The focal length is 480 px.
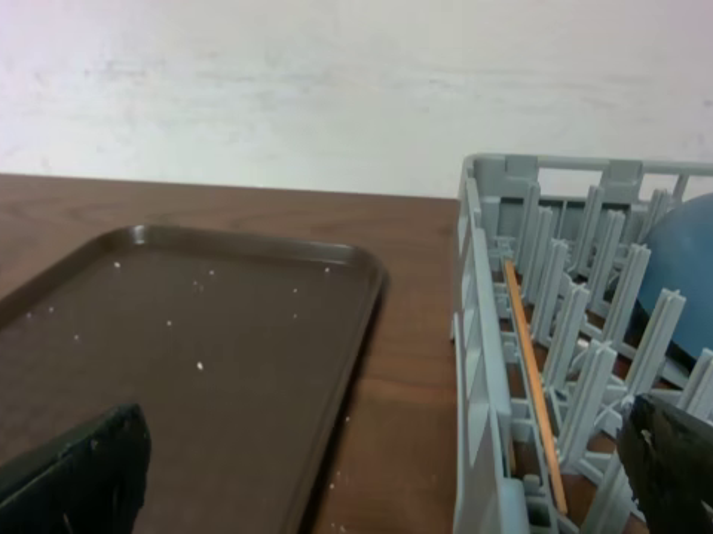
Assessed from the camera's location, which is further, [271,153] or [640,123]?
[271,153]

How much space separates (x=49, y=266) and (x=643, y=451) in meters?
0.53

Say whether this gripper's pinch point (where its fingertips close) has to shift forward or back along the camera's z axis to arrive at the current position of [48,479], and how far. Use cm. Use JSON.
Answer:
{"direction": "back", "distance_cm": 2.5}

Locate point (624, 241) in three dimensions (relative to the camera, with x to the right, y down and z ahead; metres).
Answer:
(0.260, -0.025, 0.454)

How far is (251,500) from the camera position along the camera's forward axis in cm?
26.3

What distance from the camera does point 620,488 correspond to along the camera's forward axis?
210 mm

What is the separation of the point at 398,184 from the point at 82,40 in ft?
1.39

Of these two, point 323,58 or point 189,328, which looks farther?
point 323,58

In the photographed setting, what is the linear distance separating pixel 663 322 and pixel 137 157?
638 millimetres

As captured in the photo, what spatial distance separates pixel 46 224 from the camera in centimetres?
55.8

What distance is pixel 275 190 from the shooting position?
641 mm

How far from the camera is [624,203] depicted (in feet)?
1.47

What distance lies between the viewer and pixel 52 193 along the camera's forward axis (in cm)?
63.5

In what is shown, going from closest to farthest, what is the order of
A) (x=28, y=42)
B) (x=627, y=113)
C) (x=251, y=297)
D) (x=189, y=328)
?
(x=189, y=328) < (x=251, y=297) < (x=627, y=113) < (x=28, y=42)

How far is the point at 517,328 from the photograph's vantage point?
35.7 centimetres

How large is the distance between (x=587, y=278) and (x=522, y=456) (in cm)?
22.2

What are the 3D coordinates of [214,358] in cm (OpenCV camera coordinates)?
(-10.4, 6.7, 35.9)

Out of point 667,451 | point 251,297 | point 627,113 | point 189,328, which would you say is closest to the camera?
point 667,451

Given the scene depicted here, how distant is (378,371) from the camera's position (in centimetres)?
34.9

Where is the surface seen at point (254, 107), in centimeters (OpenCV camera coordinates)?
(-12.5, -19.7, 59.7)

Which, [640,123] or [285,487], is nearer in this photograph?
[285,487]

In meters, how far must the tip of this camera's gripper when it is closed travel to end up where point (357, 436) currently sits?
0.22

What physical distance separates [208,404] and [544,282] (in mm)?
243

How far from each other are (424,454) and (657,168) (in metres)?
0.33

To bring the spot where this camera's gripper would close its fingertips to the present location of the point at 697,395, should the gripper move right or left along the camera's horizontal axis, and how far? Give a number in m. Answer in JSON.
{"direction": "right", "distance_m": 0.164}

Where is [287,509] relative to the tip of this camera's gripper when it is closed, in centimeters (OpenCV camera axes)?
(-4.1, 9.5, 16.3)

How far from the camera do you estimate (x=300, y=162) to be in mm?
622
